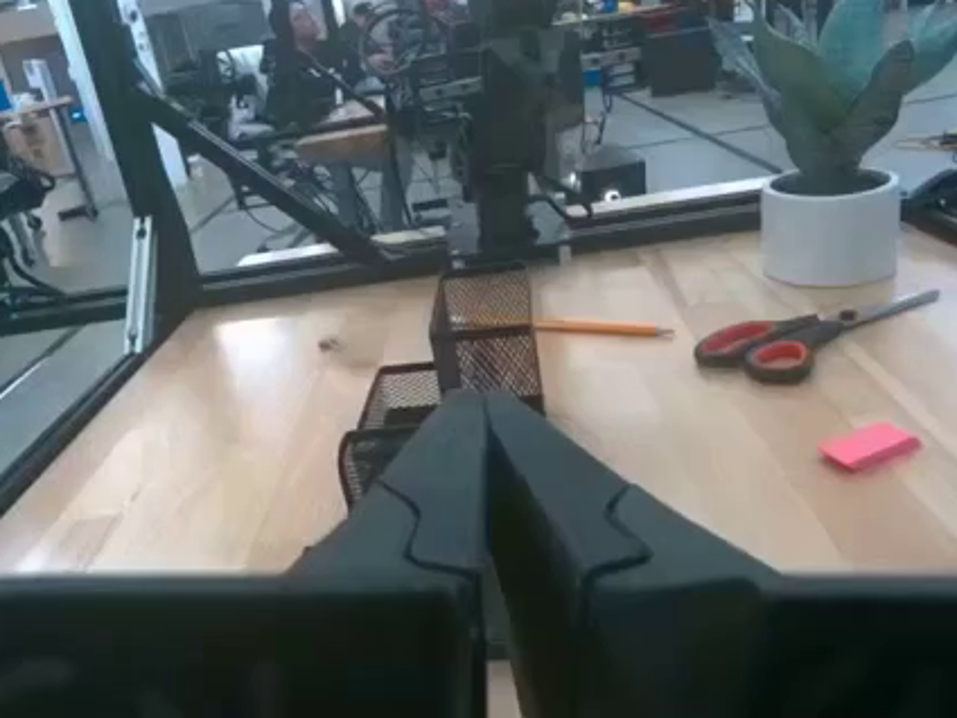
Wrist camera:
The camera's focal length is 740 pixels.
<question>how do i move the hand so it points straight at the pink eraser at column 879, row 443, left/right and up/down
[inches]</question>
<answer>8.9 inches right, 5.5 inches down</answer>
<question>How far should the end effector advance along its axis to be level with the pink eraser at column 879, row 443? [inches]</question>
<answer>9.1 inches</answer>
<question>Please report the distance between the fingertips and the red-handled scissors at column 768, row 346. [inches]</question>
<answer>17.2 inches</answer>
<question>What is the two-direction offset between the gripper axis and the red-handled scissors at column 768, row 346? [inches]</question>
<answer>8.7 inches right, 5.3 inches down</answer>
